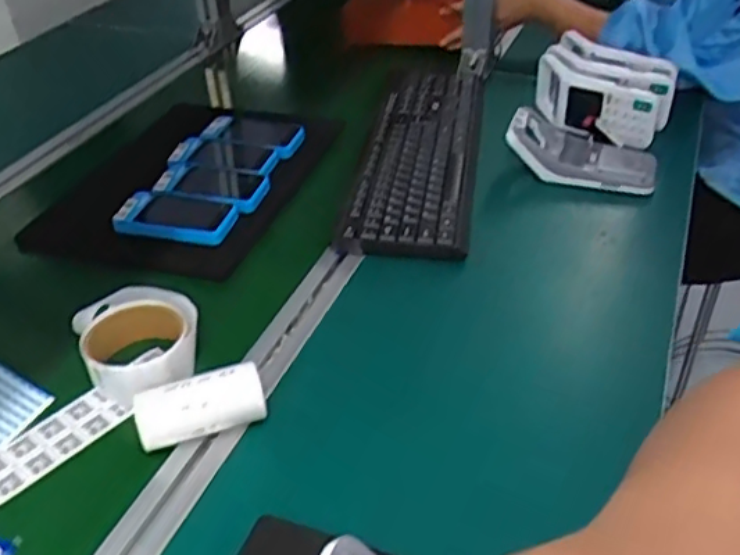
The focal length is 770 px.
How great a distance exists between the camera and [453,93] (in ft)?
3.446

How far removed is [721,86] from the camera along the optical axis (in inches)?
40.25

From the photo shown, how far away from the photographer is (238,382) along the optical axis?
0.580 meters

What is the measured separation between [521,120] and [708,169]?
0.415 m

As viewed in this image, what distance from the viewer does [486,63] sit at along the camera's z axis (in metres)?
1.137

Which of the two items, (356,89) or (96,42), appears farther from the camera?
(96,42)

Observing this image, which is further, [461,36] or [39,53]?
[39,53]

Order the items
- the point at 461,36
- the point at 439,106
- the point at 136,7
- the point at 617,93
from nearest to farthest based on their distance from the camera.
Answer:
1. the point at 617,93
2. the point at 439,106
3. the point at 461,36
4. the point at 136,7

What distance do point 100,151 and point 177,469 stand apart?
39.69 inches

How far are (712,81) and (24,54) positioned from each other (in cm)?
127.8

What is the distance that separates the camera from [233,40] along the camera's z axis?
4.414 ft

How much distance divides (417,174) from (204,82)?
24.52 inches

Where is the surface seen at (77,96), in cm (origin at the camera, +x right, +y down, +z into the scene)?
(-57.7, -35.7, 152.1)

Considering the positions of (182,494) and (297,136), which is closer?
(182,494)

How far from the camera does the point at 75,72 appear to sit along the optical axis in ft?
4.929

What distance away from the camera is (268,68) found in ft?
6.821

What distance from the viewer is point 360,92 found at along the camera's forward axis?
1068 mm

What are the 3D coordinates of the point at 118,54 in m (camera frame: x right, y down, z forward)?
(-0.465, -0.412, 1.427)

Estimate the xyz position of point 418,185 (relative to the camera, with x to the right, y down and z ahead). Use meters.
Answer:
(0.054, -0.103, 0.859)

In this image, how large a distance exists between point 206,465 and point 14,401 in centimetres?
17.9

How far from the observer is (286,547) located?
505 millimetres

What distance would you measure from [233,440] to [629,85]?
27.28 inches

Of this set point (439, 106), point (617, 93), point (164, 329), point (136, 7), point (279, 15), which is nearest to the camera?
point (164, 329)
